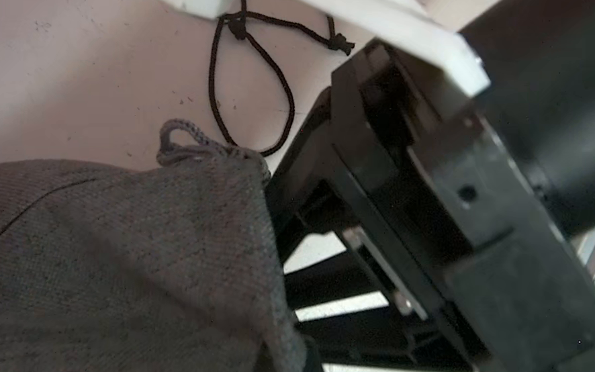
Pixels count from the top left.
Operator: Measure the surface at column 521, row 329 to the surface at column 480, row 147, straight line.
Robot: Approximately 3.6 centimeters
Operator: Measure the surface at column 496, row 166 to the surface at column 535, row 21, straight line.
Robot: Approximately 4.3 centimeters
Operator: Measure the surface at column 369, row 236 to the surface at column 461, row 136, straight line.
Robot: Approximately 3.6 centimeters
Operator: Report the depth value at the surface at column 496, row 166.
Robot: Approximately 7.5 centimeters
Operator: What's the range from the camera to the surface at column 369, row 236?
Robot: Approximately 10.5 centimeters
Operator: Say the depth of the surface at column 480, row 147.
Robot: Approximately 7.4 centimeters
